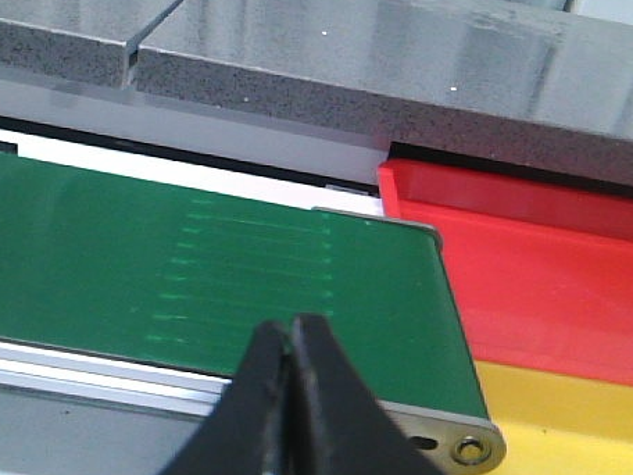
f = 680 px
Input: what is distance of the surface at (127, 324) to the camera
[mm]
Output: 278 millimeters.
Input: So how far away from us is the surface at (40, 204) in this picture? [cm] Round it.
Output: 34 centimeters from the camera.
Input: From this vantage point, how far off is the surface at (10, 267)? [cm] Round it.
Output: It's 29 centimeters away.
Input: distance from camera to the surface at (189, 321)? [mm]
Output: Depth: 287 millimeters.
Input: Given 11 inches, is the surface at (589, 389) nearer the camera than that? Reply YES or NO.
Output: NO.
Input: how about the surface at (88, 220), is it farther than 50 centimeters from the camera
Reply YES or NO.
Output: NO.
